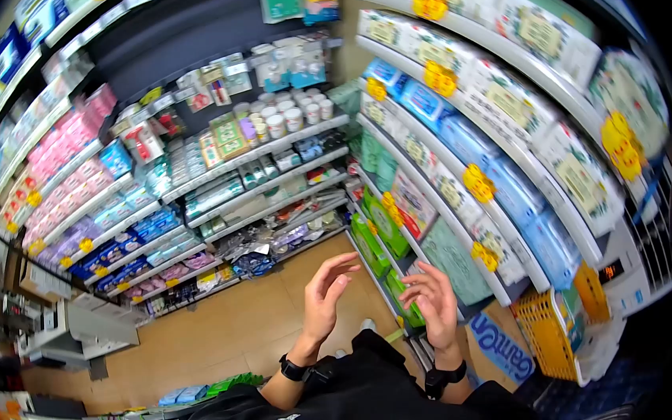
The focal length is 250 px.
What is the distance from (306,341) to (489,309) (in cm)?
76.1

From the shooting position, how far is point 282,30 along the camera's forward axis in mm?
787

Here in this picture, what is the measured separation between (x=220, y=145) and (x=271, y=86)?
330 millimetres

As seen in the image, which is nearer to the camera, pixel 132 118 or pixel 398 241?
pixel 132 118

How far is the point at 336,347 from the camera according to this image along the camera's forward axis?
1497 millimetres

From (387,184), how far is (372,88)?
44.2 centimetres

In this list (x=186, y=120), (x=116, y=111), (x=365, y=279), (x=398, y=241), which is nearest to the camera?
(x=116, y=111)

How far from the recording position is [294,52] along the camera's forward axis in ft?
2.459

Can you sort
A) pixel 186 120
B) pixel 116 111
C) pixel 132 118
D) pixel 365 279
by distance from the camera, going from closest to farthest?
pixel 132 118
pixel 116 111
pixel 186 120
pixel 365 279

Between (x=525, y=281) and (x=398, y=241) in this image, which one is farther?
(x=398, y=241)

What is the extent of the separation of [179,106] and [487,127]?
104.6cm

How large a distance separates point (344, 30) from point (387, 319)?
1683 mm

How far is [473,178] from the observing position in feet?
1.808

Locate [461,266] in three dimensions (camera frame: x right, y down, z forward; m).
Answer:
(0.461, 0.200, 0.799)

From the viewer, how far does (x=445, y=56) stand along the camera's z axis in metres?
0.441

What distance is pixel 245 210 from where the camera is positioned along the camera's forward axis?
120.7 cm

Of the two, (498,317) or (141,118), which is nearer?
(141,118)

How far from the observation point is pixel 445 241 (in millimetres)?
816

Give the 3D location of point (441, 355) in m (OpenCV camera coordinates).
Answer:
(0.185, 0.242, 0.336)

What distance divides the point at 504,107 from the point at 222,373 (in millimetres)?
2104

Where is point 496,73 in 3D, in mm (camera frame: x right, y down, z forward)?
(326, -273, 356)

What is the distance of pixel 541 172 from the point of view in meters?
0.352

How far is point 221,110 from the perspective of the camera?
3.265 ft
